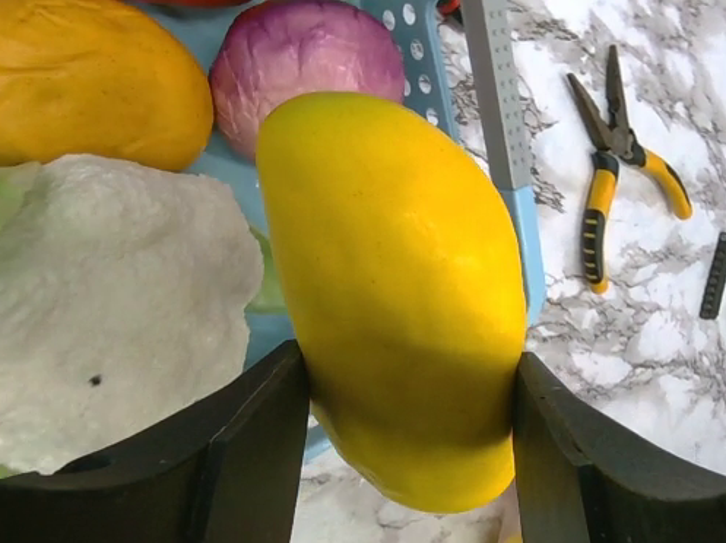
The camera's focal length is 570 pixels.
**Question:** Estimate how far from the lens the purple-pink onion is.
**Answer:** 7.8 in

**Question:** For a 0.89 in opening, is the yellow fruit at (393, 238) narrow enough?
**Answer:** no

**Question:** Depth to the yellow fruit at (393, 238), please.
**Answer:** 4.4 in

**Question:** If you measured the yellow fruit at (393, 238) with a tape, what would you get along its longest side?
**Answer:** 4.1 in

